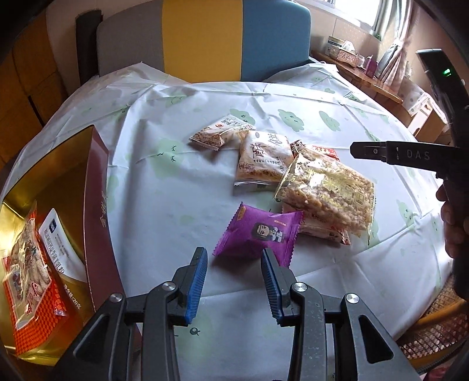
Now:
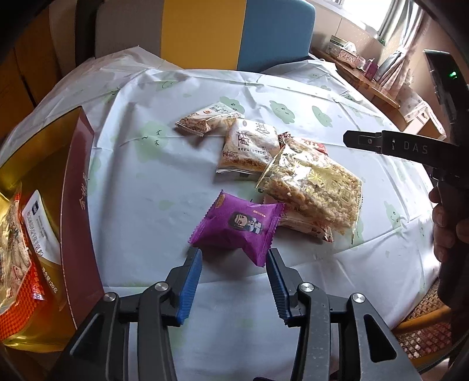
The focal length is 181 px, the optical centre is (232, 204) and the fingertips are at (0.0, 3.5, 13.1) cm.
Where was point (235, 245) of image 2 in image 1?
[259, 255]
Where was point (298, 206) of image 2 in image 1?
[315, 212]
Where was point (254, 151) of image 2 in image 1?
[269, 162]
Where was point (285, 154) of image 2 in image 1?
[300, 163]
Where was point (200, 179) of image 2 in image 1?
[219, 193]
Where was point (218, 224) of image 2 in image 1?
[241, 236]
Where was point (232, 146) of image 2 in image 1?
[248, 158]
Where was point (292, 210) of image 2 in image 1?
[309, 217]
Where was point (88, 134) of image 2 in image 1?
[102, 152]
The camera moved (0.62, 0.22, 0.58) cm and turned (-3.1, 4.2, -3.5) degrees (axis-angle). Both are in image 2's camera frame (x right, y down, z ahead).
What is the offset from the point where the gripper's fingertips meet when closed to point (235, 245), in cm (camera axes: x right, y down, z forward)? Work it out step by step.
Same point in image 1: (259, 255)
Lens distortion: small
Without the rotation = (259, 255) rotated by (3.1, -4.2, 3.5) degrees = (242, 245)
Parallax in x = 242 - 235 = 7 px, too small to triangulate
Depth: about 13.6 cm
Right of the camera = (x - centre x) * depth / focal length = (235 - 232) * 13.6 / 181 = 0.2 cm
Down from the camera = (y - centre y) * depth / focal length = (245 - 204) * 13.6 / 181 = 3.1 cm
Offset = (right, down, depth) - fingertips = (0.2, 3.1, 13.6) - (0.0, 3.5, 13.1) = (0.2, -0.4, 0.5) cm
Would closing now pinch that exact spot? maybe
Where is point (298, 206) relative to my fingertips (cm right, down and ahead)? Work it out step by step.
Same point in image 1: (315, 212)
Lens distortion: small
Without the rotation = (315, 212) rotated by (3.1, -4.2, 3.5) degrees = (299, 207)
Parallax in x = 299 - 298 = 1 px, too small to triangulate
Depth: about 16.1 cm
Right of the camera: about 6.2 cm
Down from the camera: about 0.1 cm
Offset = (right, down, depth) - fingertips = (6.2, 0.1, 16.1) - (0.0, 3.5, 13.1) = (6.2, -3.4, 3.0) cm
Would closing now pinch that exact spot? no
